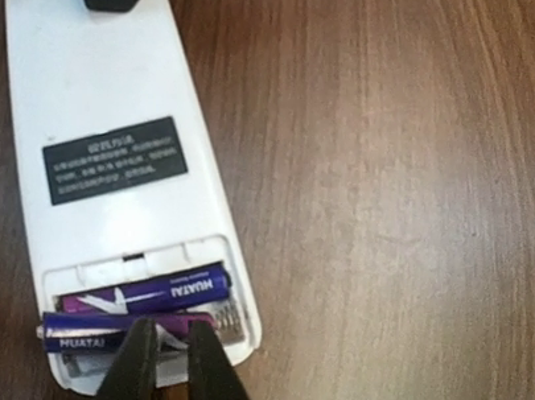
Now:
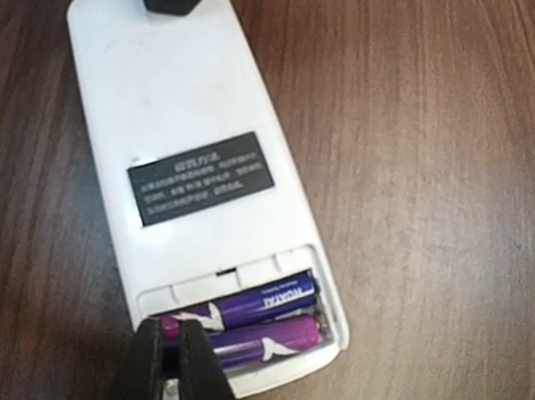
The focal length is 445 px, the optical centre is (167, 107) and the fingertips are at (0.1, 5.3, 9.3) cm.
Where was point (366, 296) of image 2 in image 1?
[306, 291]
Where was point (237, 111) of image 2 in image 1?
[157, 95]
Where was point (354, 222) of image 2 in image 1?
[292, 214]
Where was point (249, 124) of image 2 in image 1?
[167, 109]
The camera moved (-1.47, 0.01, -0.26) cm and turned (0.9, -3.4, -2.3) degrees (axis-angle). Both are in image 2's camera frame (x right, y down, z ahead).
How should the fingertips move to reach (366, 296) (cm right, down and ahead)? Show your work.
Match in image 1: (306, 291)
Lens distortion: too large to triangulate
Estimated depth: about 11.7 cm
Right of the camera: about 6.0 cm
Down from the camera: about 5.7 cm
Offset = (right, down, depth) - fingertips = (6.0, 5.7, 11.7) - (0.1, 5.3, 9.3) = (5.9, 0.4, 2.4) cm
Is that point where the fingertips would close? no
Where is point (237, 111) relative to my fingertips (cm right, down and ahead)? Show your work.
Match in image 1: (157, 95)
Lens distortion: small
With the camera's turn undone = (157, 95) rotated by (-0.9, 3.4, 2.3) degrees = (184, 102)
Shift in x = 184 - 237 = -53 px
Pixels from centre = 184 - 167 = 17 px
Depth = (focal length * move right - pixels from centre * move ahead) / shift = (445 * (-1.47) - 17 * (-0.26)) / (-53) = (-654.15 - (-4.42)) / (-53) = -649.73 / (-53) = 12.3 cm
Right of the camera = (x - centre x) * depth / focal length = (237 - 167) * 12.3 / 445 = 1.9 cm
Down from the camera = (y - centre y) * depth / focal length = (111 - 107) * 12.3 / 445 = 0.1 cm
Offset = (right, down, depth) - fingertips = (1.9, 0.1, 12.3) - (0.1, 5.3, 9.3) = (1.8, -5.2, 3.0) cm
Is that point where the fingertips would close? no
